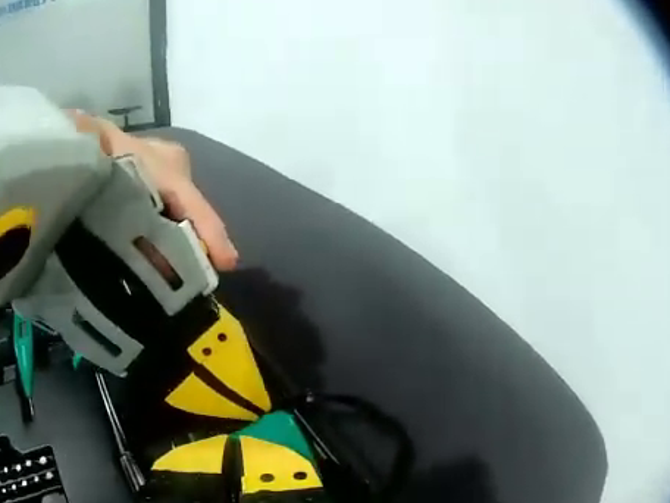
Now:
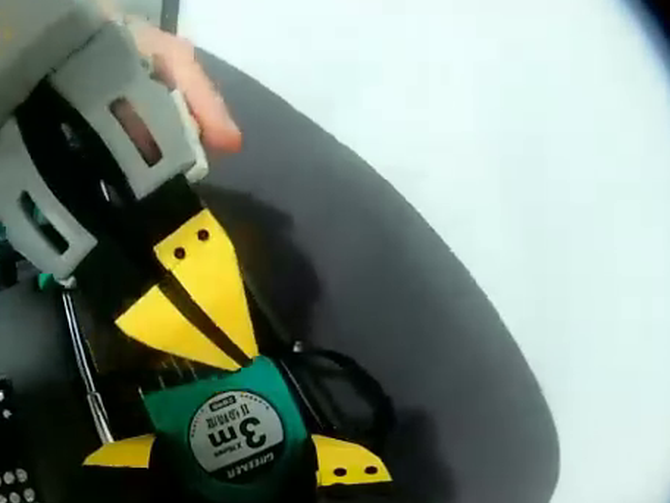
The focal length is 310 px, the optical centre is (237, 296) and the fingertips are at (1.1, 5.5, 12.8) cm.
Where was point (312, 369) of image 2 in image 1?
[327, 415]
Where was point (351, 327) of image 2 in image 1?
[363, 370]
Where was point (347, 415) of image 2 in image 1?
[368, 453]
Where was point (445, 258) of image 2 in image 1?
[456, 294]
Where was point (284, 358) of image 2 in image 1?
[298, 408]
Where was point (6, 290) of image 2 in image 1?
[43, 371]
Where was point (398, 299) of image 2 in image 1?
[409, 339]
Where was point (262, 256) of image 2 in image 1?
[271, 322]
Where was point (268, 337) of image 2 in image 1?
[280, 394]
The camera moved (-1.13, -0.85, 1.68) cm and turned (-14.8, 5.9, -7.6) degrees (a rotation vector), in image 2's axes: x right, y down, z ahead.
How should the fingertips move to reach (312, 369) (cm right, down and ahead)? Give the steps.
Match in image 1: (327, 415)
Lens distortion: too large to triangulate
Depth ≈ 15.3 cm
Right of the camera ≈ 3.8 cm
Down from the camera ≈ 3.8 cm
From the fingertips = (right, down, depth) - fingertips = (3.8, 3.8, 15.3) - (1.1, 5.5, 12.8) = (2.7, -1.7, 2.5) cm
If I closed now, would that point be between the fingertips? no
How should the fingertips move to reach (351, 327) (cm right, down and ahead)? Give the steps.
Match in image 1: (363, 370)
Lens distortion: too large to triangulate
Depth ≈ 17.8 cm
Right of the camera ≈ 6.9 cm
Down from the camera ≈ 1.9 cm
From the fingertips = (right, down, depth) - fingertips = (6.9, 1.9, 17.8) - (1.1, 5.5, 12.8) = (5.8, -3.6, 5.0) cm
If I closed now, would that point be between the fingertips? no
